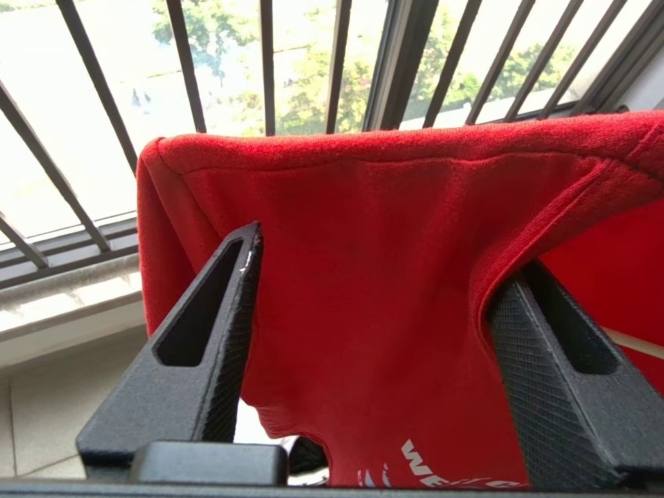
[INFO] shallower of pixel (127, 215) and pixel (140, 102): Pixel (140, 102).
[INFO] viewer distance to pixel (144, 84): 29 inches.
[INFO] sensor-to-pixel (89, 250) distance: 40 inches.
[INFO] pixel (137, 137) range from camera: 32 inches.
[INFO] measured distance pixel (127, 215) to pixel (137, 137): 10 inches.
